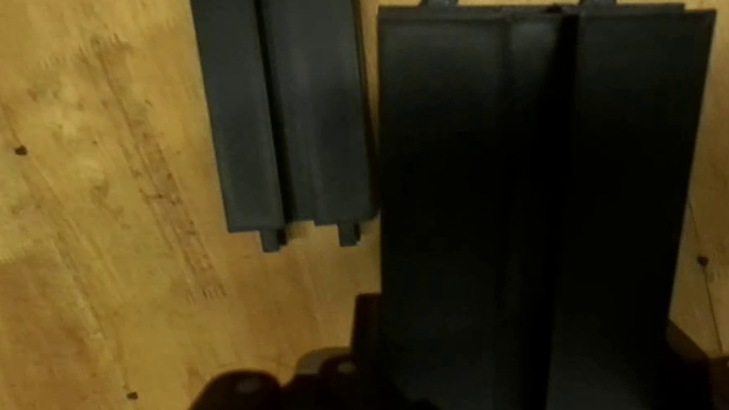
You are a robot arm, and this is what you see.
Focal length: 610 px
I'd like to know the distance between point 122,45 and point 120,200. Report lengths in m. Just the number.
0.076
I'd like to know the distance between point 127,118 and point 358,233. Report lengths in m. Just the number.
0.126
I'd like to know the distance between point 91,268 and point 477,45. Report lengths in m. Just the number.
0.266
Give me the range from the camera to point 120,200. Report lengths in m. Just the number.
0.314
What depth does the camera see point 477,45 at in m? Just the number.
0.125
Point 389,272 and point 127,118: how much farther off is the second one in m? Just the number.
0.170
